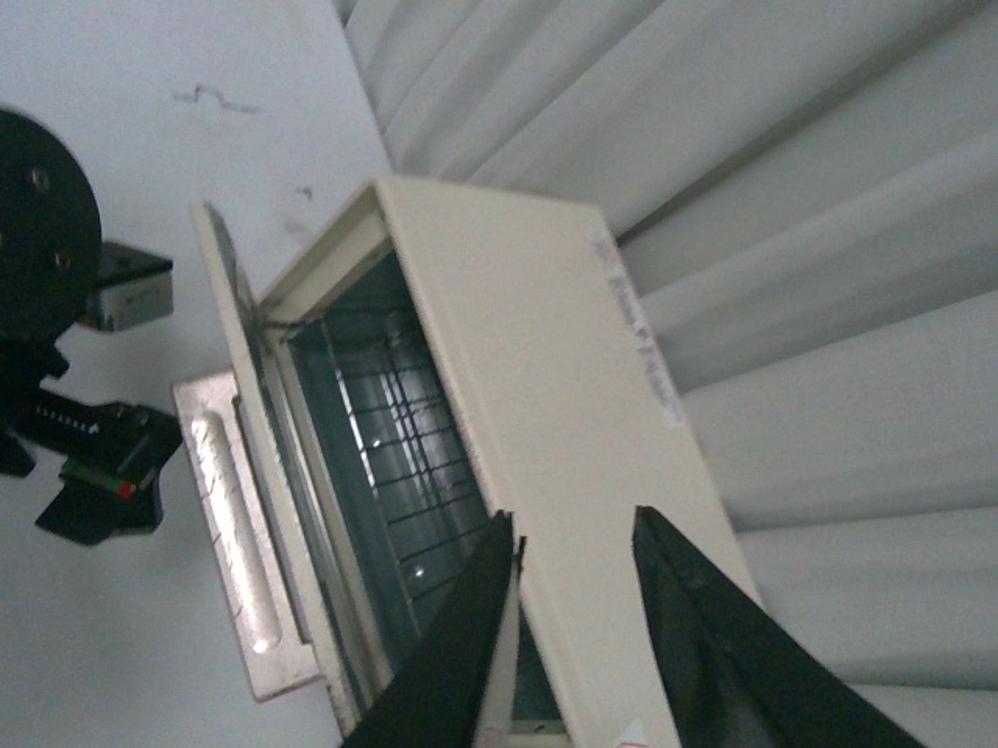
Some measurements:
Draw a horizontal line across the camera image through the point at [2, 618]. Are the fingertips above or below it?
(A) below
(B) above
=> (B) above
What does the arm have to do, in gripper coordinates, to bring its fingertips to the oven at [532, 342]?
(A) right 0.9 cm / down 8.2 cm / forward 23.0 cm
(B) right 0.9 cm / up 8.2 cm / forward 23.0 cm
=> (A) right 0.9 cm / down 8.2 cm / forward 23.0 cm
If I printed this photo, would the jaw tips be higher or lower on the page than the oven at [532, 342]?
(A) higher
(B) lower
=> (B) lower
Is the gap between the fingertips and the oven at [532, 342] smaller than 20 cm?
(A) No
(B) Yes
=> (A) No
